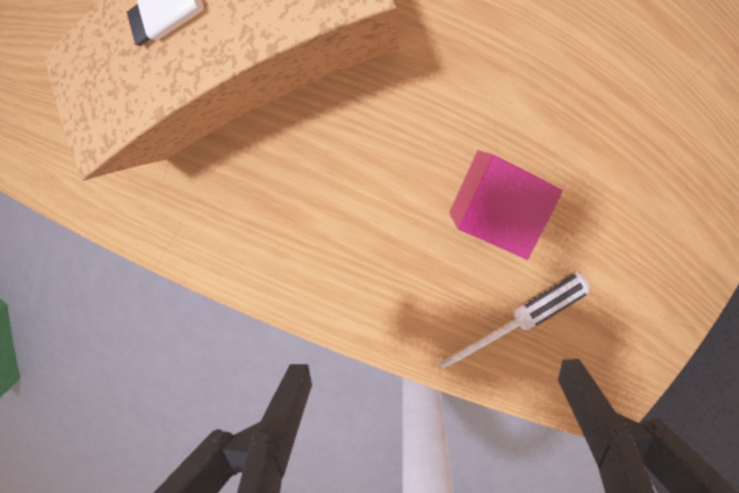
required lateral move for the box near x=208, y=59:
Left
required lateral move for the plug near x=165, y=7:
Left
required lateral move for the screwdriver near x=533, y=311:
Right
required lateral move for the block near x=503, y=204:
Right
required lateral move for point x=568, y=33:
Right
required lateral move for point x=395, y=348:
Left
